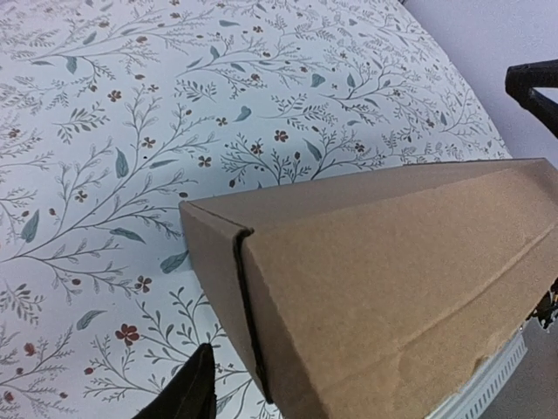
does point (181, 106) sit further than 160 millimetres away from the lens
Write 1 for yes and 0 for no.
1

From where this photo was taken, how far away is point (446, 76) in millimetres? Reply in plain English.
Point (446, 76) lies at roughly 535 millimetres from the camera.

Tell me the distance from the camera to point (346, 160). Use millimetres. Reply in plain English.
The range from the camera to point (346, 160) is 347 millimetres.

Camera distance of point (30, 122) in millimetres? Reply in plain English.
The distance between the camera and point (30, 122) comes out to 244 millimetres.

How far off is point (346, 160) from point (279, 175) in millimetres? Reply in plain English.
Measured point to point, point (279, 175) and point (346, 160) are 91 millimetres apart.

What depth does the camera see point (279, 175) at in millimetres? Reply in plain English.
The z-distance from the camera to point (279, 175) is 311 millimetres.

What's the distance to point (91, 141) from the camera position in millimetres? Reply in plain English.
Point (91, 141) lies at roughly 261 millimetres from the camera.

